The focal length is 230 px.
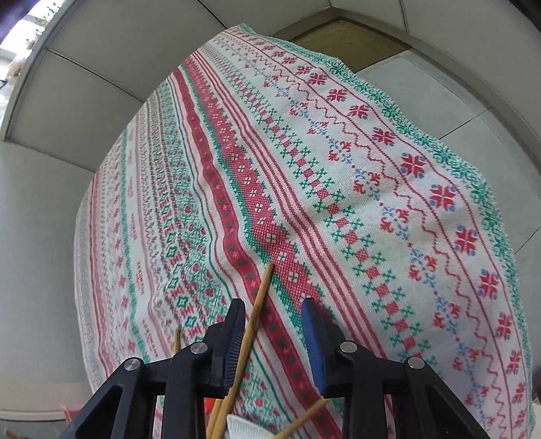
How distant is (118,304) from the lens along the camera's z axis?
0.777 feet

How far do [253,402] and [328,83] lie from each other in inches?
10.00

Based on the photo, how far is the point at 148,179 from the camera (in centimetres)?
26.1

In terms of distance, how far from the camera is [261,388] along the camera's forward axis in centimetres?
12.2

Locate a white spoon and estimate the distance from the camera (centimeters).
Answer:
(249, 434), 11.0 centimeters

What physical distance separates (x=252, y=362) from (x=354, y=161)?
0.147 metres

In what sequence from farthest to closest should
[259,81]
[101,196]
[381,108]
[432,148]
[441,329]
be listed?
[101,196] > [259,81] > [381,108] > [432,148] > [441,329]

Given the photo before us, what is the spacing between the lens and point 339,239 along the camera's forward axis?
0.124 m

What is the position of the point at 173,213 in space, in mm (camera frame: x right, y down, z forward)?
(-97, -8, 214)

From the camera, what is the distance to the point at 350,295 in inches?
4.52

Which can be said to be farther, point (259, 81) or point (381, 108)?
point (259, 81)

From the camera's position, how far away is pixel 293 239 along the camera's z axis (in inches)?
5.45

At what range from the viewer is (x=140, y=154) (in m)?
0.299

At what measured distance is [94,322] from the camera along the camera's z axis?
0.275 meters

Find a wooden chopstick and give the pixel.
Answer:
(260, 294)

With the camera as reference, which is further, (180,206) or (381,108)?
(180,206)

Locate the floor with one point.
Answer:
[476,109]

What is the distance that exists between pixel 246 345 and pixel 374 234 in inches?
4.22

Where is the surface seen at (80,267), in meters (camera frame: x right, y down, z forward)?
(-0.415, 0.087, 0.358)

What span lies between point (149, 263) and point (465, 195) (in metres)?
0.271
